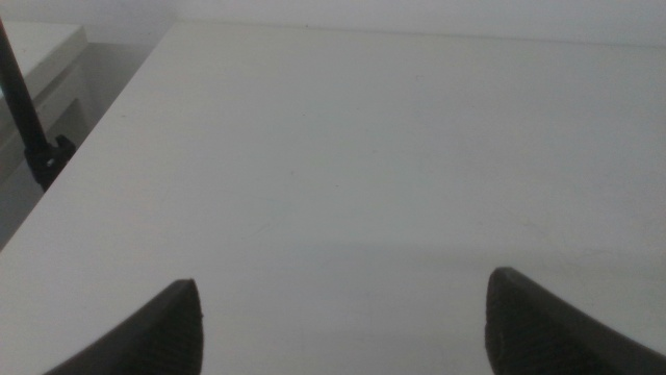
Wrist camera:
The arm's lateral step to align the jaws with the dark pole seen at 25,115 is 0.286 m to the left.
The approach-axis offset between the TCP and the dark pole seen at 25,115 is 0.330 m.
